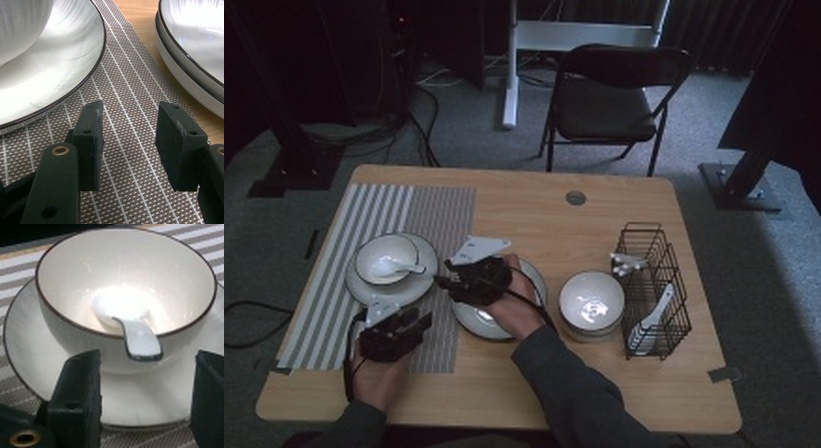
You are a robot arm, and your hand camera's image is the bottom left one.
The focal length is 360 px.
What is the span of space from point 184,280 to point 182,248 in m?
0.023

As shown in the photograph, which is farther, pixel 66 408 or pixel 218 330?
pixel 218 330

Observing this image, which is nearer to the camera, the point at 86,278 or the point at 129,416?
the point at 129,416

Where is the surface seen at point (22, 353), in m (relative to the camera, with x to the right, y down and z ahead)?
(-0.062, 0.013, 0.253)

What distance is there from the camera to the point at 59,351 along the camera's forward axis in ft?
0.892

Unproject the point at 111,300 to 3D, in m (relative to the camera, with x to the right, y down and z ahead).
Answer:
(-0.001, -0.026, 0.273)

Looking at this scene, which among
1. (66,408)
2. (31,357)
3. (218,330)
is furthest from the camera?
(218,330)

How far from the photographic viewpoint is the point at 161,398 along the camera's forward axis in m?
0.244

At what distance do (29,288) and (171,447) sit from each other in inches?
6.34

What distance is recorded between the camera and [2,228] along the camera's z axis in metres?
1.245

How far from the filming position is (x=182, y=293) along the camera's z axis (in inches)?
10.03

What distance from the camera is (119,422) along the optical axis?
22.6 cm

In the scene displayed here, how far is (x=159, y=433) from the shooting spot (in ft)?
0.771

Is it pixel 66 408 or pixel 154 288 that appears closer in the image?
pixel 66 408

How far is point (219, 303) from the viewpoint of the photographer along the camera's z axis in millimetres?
297

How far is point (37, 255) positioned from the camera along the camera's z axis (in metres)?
0.379

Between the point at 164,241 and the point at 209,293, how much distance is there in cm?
6.3

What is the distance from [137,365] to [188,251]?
0.095 meters

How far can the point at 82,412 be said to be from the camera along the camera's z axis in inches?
2.74

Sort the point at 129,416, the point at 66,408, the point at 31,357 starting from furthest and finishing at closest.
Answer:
the point at 31,357
the point at 129,416
the point at 66,408

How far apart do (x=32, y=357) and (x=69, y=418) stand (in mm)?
195

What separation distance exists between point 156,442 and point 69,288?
4.87 inches

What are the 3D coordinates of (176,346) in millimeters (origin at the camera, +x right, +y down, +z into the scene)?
(37, 7, 212)
